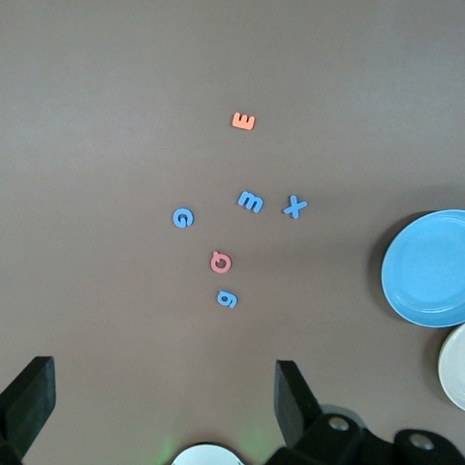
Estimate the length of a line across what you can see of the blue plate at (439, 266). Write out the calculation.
Real size ~ 19.5 cm
Edges: (438, 211), (438, 326)
Apparent size = 326 - 211 = 115 px
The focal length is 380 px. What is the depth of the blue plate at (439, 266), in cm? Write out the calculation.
Distance = focal length * real size / apparent size = 380 * 19.5 / 115 = 64.4 cm
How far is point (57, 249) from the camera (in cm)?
65.0
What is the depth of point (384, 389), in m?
0.678
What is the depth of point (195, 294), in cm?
65.6
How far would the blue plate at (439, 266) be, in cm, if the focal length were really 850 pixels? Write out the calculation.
Distance = focal length * real size / apparent size = 850 * 19.5 / 115 = 144.1 cm
